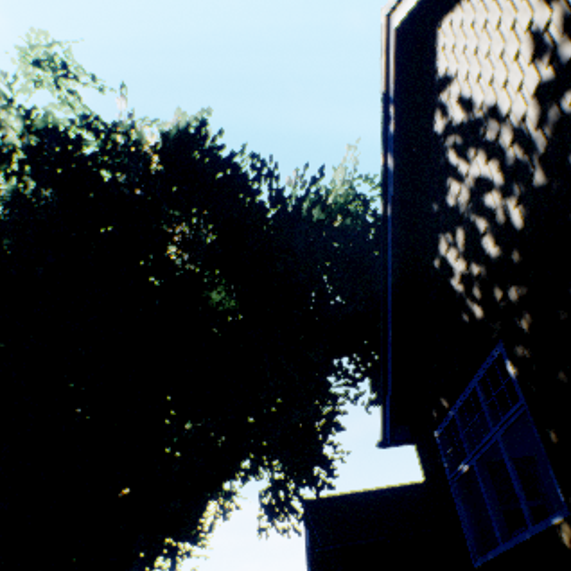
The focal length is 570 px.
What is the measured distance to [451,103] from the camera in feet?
24.9

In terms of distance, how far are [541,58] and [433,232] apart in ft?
10.6

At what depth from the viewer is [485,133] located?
6.72m

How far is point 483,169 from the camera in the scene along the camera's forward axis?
268 inches

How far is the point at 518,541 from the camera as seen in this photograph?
6.43 meters

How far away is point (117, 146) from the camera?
26756 mm

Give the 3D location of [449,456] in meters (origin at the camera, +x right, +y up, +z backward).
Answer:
(2.59, -2.70, -8.62)

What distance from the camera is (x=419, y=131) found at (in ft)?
28.8

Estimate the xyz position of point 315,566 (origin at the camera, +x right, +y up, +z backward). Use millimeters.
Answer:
(1248, -11316, -22073)

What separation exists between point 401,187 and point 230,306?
788 inches

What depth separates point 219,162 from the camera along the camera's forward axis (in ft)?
88.0

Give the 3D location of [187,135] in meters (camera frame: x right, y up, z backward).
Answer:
(-4.26, 6.58, -26.83)

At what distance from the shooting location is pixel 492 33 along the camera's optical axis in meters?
6.44

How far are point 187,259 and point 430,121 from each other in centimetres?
1948

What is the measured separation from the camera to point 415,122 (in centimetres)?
888
